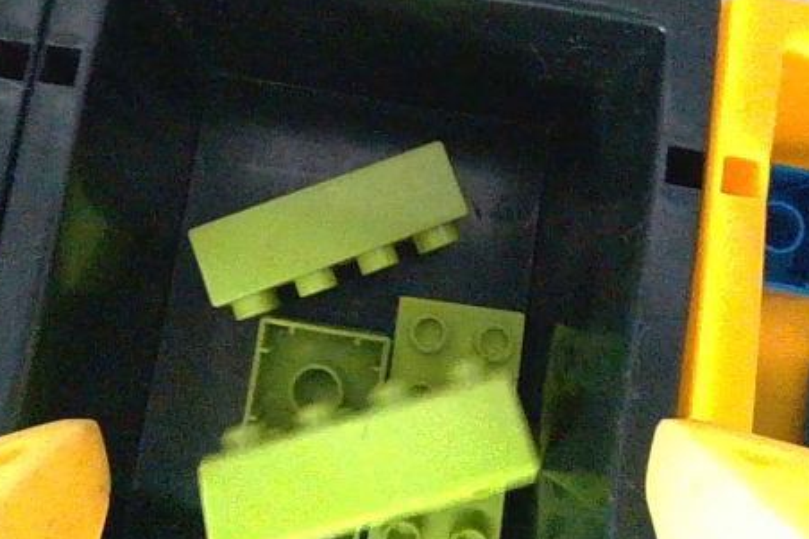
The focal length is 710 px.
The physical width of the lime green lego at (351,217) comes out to 19 millimeters.
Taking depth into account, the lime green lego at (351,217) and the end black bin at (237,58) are 55 millimeters apart.
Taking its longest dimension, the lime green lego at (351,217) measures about 63 millimeters.
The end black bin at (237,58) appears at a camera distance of 186 millimeters.
